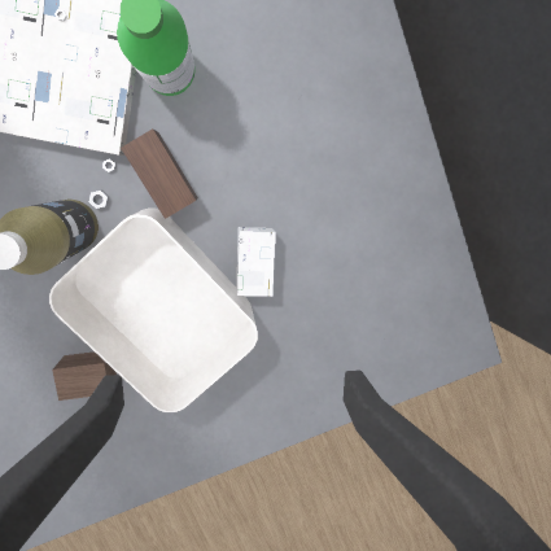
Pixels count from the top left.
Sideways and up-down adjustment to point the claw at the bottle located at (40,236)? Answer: left by 17.0 cm, then up by 2.2 cm
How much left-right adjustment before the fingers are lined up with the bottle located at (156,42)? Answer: left by 6.0 cm
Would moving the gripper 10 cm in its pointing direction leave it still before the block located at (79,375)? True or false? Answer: true
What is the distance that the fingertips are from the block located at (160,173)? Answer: 30.1 cm
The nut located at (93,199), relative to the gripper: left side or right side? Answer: left
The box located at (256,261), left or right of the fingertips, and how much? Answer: right by 2.7 cm
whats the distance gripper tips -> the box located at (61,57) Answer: 40.4 cm
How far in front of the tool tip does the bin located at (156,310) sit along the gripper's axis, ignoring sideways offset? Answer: 30.7 cm
